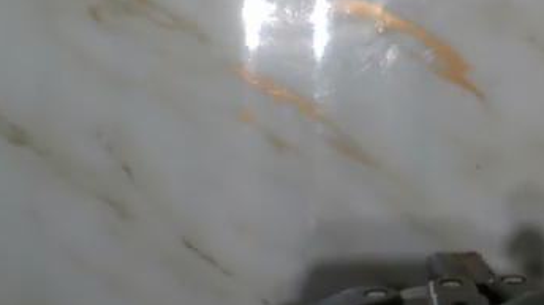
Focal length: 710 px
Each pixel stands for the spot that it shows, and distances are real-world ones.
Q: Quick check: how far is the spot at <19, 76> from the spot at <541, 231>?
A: 328 mm
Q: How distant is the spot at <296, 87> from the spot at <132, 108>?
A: 100 mm
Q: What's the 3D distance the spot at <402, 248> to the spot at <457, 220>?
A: 38 mm
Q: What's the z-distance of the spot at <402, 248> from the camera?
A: 433 mm
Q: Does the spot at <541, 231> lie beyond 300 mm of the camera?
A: Yes
